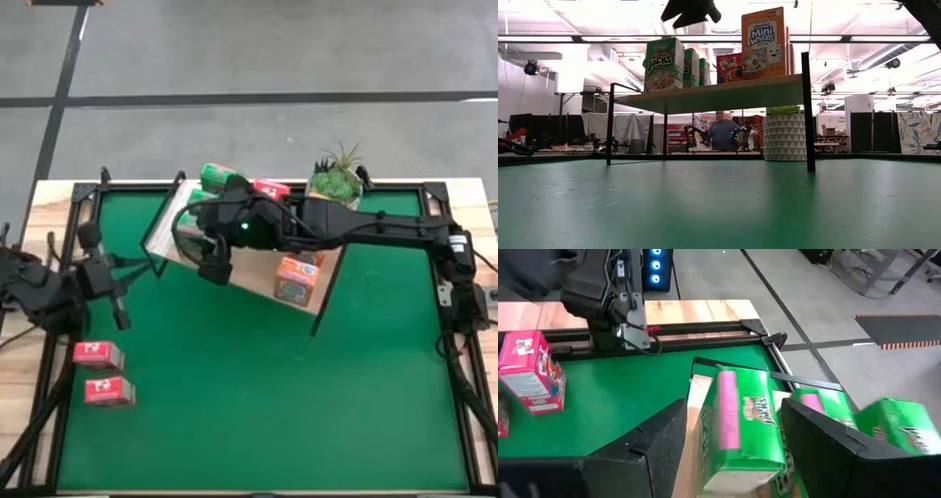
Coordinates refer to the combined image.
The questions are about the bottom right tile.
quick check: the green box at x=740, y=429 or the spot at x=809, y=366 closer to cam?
the green box at x=740, y=429
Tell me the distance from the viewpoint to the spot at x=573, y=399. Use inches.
about 15.6 inches
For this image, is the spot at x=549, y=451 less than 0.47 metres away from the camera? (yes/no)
yes
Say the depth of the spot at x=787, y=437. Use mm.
about 99 millimetres
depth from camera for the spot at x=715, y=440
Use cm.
about 13.4 centimetres
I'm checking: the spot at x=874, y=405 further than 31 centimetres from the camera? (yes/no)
no
